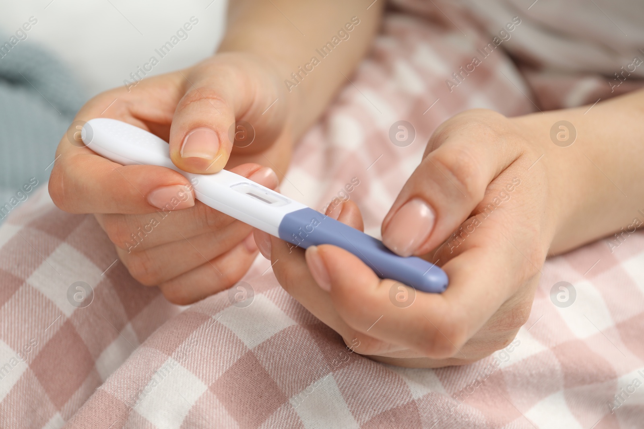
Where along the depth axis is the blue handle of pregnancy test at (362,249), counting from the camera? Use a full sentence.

The picture puts the blue handle of pregnancy test at (362,249) at a depth of 0.207 metres.

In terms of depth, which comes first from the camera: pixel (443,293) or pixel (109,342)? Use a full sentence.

Looking at pixel (443,293) and pixel (109,342), the camera sits closer to pixel (443,293).

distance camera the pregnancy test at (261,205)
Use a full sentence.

From the lens, the pregnancy test at (261,205) is about 0.222 metres away.

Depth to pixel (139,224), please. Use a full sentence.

Along the camera's viewing axis, pixel (139,224) is 0.269 metres out.

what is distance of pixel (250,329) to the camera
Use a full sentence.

Relative to the camera, pixel (250,329) sits at a depth of 0.239 metres.

